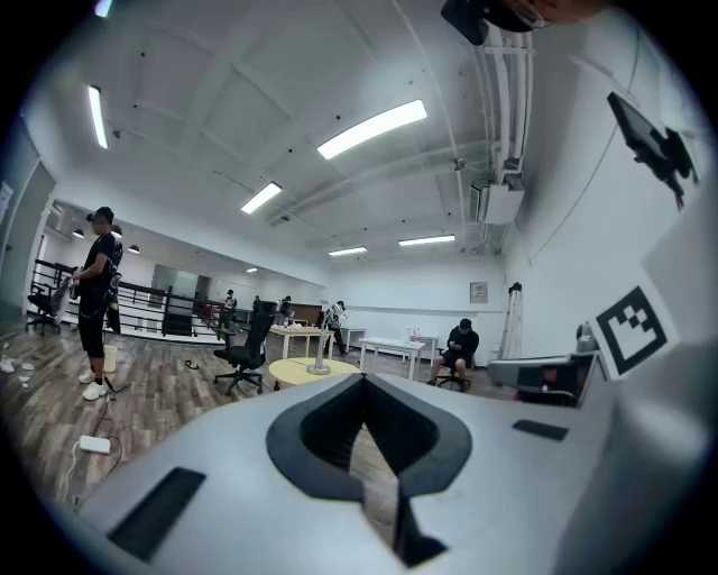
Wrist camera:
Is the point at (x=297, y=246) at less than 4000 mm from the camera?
Nope.
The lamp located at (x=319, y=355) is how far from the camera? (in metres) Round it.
1.01 m.
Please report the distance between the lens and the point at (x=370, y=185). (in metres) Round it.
2.76 m.
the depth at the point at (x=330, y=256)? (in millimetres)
6189 mm.
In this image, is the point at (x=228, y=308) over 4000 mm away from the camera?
Yep.
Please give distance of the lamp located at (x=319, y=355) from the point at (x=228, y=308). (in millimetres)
6098 mm.
